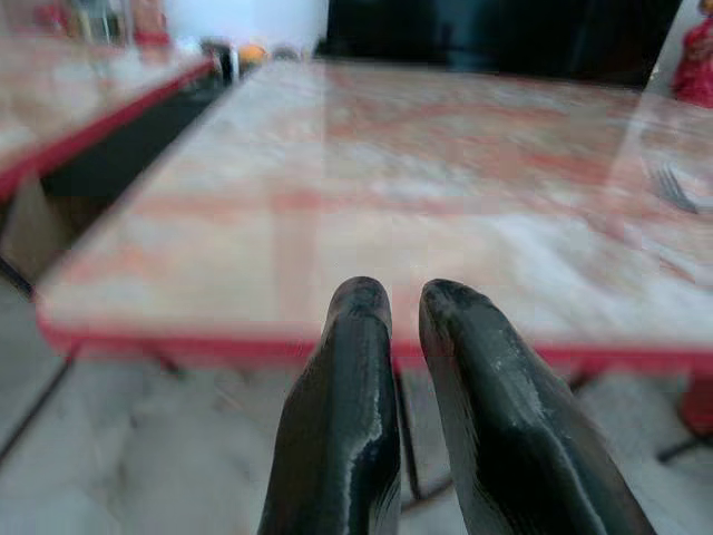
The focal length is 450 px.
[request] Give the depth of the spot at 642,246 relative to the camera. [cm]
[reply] 26.6 centimeters
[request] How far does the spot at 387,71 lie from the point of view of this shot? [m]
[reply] 0.730 meters
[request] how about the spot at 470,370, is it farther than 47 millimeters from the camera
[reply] yes
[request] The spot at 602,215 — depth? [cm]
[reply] 30.1 centimeters
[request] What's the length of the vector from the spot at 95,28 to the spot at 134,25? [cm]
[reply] 16.1 centimeters
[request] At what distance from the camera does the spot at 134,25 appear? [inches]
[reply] 51.5 inches
